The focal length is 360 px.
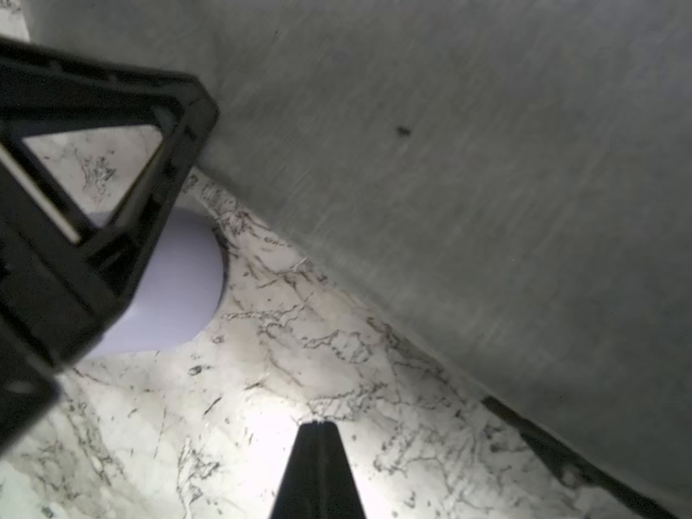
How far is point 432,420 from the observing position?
0.478ft

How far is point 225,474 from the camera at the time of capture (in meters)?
0.155

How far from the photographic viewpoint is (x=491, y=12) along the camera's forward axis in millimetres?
110

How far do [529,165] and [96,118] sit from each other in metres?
0.125

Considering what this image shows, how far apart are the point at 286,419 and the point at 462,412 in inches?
2.77

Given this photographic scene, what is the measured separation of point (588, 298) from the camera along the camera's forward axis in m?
0.103

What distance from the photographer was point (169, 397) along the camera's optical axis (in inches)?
6.38

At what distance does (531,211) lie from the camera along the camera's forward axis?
0.105m

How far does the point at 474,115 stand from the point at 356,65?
39mm

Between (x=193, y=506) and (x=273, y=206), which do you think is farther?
(x=193, y=506)

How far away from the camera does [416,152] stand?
11.0 centimetres

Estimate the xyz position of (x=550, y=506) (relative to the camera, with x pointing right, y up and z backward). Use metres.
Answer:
(0.072, -0.082, -0.137)

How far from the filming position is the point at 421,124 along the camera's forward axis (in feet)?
0.362

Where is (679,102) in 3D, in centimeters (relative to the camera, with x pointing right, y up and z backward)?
(8.9, 3.9, -10.2)

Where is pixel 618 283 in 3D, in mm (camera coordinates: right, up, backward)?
(72, -6, -102)

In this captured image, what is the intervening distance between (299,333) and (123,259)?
0.083 m

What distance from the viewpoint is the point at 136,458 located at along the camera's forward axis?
0.530 ft

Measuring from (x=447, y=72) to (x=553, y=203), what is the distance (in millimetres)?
47

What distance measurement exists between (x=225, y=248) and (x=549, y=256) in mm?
128

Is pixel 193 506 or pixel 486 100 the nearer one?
pixel 486 100

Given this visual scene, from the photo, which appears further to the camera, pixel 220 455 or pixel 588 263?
pixel 220 455
